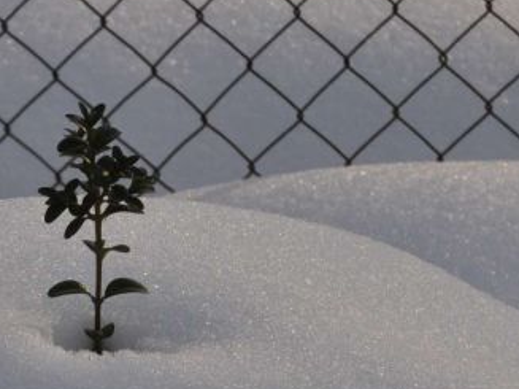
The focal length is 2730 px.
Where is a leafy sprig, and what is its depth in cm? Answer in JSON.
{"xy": [96, 205], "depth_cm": 139.4}
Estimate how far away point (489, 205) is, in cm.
189.9
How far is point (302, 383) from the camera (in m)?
1.345
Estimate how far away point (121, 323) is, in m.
1.407
